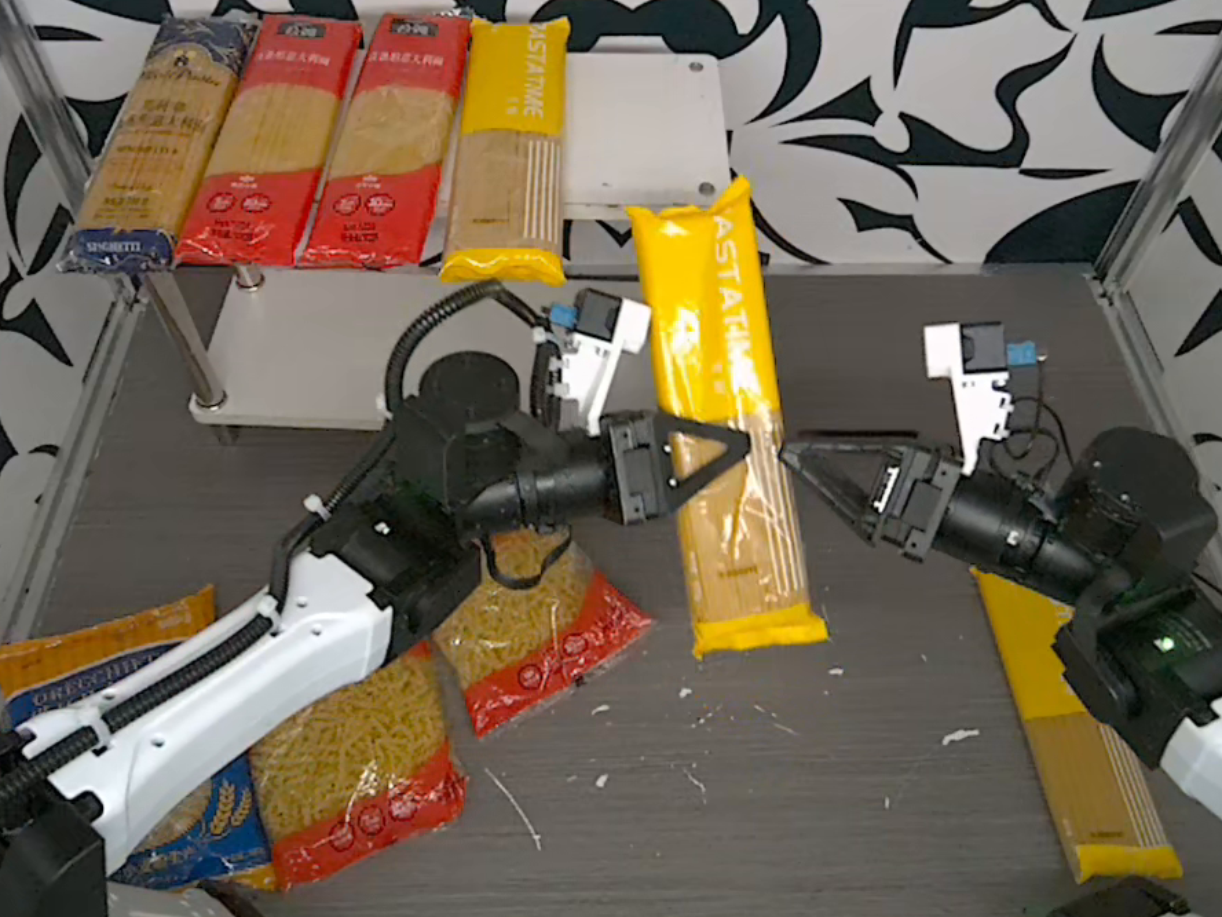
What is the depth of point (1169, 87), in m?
1.106
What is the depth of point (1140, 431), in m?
0.559
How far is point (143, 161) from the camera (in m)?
0.796
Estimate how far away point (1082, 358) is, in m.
1.213
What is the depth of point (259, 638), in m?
0.512
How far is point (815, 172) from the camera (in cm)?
118.9
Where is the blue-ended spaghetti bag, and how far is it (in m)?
(152, 157), 0.801 m
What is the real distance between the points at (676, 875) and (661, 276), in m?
0.482
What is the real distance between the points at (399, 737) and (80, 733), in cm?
43.1
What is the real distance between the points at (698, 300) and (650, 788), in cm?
43.5
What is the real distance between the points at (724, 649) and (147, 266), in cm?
48.2
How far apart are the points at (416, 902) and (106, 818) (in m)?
0.445
